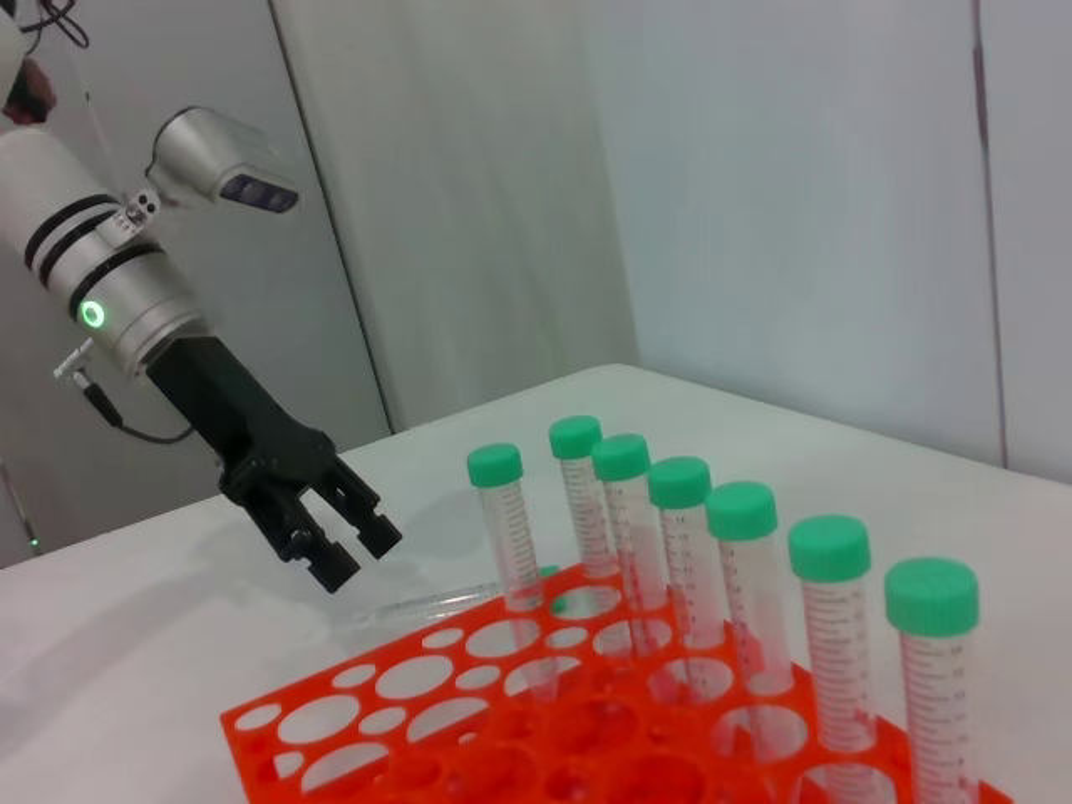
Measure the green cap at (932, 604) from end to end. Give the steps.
True span ≈ 2.1 cm
Edge pixels: (932, 558), (932, 637)
Span in pixels = 637 - 558 = 79 px
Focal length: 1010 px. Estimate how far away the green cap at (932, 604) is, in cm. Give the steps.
Distance from the camera = focal length · true span / span in pixels = 1010 · 2.1 / 79 = 26.8 cm
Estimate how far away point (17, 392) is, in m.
1.898
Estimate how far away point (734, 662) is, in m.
0.356
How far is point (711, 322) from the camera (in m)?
0.805
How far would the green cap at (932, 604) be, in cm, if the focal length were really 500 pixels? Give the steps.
Distance from the camera = focal length · true span / span in pixels = 500 · 2.1 / 79 = 13.3 cm
